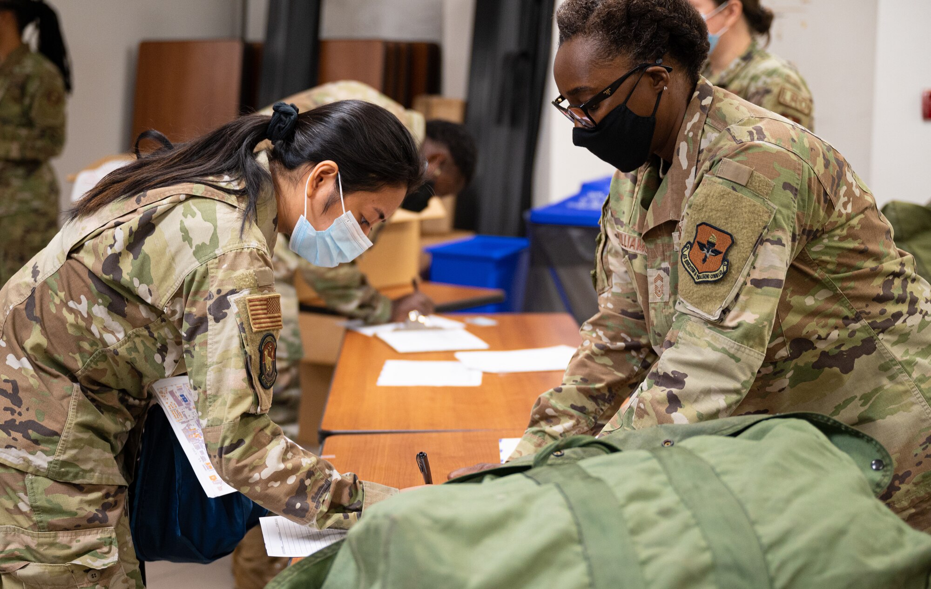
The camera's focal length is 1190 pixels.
**Depth estimate for the blue plastic bin located at (484,267), please. Give it in m. Digits only.**
3.77

**Which is closest to the camera between the lined paper form located at (518,360) and the black eyeglasses located at (600,96)?**
black eyeglasses

**Depth to the blue surgical mask located at (328,239), please. Give it in m. Digits only.**
1.72

**How much further from the camera does the spot at (367,13) appear to be than the spot at (497,198)? Give it in m. Digits only.**
0.94

**Of the spot at (689,406) and the spot at (381,182), which one is farther from the camera?**
spot at (381,182)

**Range to the black face mask located at (620,136)? Give it in m. Digits only.**
1.60

